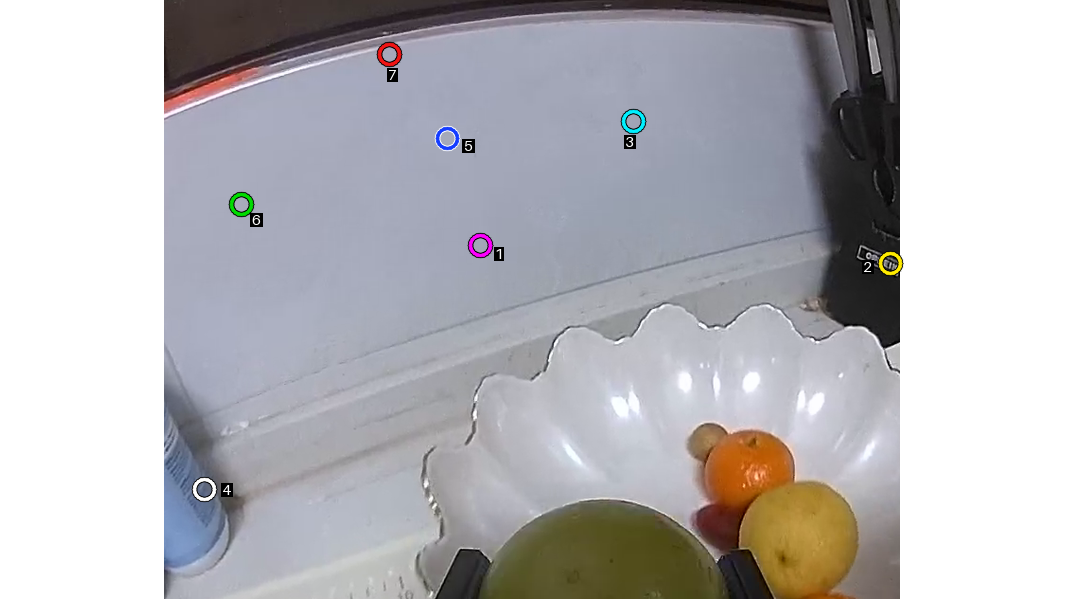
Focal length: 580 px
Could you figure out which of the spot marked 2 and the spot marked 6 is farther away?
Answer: the spot marked 2
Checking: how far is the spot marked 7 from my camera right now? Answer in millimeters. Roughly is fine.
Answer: ~304 mm
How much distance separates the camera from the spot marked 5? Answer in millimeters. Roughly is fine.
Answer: ~337 mm
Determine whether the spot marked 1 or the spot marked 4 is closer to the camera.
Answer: the spot marked 4
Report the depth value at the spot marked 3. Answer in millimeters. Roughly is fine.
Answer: ~377 mm
